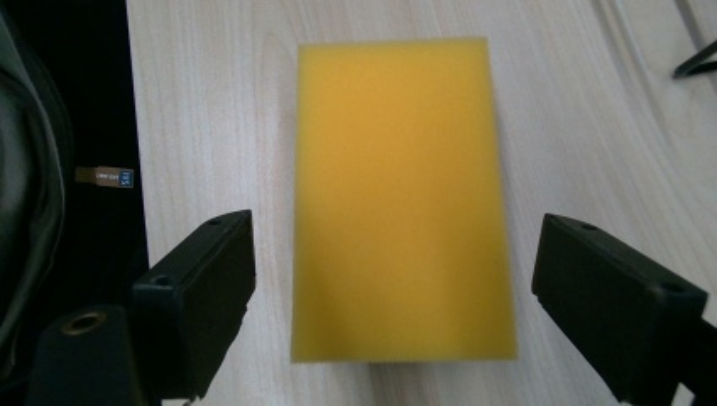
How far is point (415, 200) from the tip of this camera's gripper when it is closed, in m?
0.01

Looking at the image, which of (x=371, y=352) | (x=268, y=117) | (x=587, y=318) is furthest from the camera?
(x=268, y=117)

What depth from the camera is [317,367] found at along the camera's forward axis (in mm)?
144

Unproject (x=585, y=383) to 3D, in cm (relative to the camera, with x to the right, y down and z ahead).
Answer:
(8.5, 6.8, 13.6)

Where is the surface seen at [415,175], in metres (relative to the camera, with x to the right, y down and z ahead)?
(0.019, -0.009, 0.122)

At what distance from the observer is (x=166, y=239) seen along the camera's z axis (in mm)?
158

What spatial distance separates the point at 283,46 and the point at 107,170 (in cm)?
18.1

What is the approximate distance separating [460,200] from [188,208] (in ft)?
0.38

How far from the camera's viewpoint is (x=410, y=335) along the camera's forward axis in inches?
4.43

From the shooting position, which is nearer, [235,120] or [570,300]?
[570,300]

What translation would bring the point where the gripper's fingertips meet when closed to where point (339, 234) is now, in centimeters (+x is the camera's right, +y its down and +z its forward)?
(-1.5, 0.4, 0.7)

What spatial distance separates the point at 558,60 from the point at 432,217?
10.5 centimetres

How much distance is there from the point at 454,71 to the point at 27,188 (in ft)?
0.90

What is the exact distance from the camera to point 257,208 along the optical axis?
0.16 metres

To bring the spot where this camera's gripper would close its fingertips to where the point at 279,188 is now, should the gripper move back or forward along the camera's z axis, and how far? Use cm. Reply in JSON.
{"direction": "forward", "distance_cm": 4.7}

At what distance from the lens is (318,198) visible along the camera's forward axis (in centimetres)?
12.2

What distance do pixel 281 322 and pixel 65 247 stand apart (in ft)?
0.66

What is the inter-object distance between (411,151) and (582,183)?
81 millimetres

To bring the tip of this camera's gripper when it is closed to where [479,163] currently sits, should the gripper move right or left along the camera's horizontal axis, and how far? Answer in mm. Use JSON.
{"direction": "right", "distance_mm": 32}

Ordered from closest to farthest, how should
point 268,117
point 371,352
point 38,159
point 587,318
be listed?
point 587,318 < point 371,352 < point 268,117 < point 38,159

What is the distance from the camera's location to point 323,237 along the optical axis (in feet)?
0.39

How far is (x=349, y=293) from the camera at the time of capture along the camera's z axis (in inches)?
4.57

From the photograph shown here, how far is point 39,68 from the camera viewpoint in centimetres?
26.6

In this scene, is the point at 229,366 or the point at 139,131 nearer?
the point at 229,366

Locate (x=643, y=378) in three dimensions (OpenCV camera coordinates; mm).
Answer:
(48, 29, 61)

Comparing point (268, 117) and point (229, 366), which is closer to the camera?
point (229, 366)

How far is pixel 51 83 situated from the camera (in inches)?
10.56
